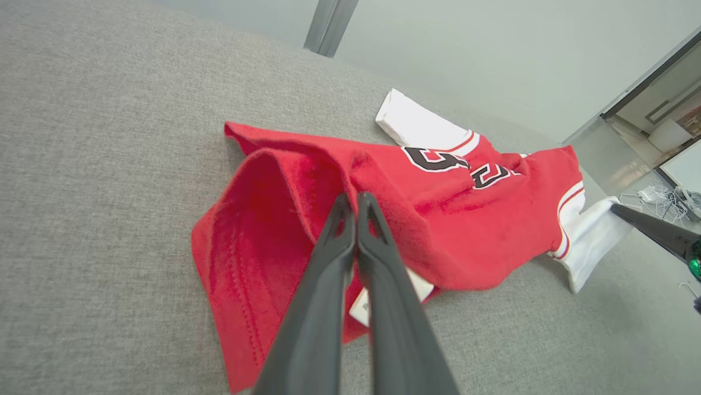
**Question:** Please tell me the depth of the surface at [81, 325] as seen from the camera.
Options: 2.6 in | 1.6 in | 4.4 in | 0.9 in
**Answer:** 4.4 in

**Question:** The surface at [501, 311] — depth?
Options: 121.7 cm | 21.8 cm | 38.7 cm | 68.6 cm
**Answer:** 21.8 cm

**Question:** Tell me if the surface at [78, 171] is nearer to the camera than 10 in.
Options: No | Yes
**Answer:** Yes

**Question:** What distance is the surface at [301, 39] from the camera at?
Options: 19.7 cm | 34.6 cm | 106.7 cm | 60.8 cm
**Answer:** 60.8 cm

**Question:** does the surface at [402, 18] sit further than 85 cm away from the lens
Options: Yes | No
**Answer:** No

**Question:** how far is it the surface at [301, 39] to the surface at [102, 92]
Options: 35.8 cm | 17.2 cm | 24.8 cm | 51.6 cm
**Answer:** 51.6 cm

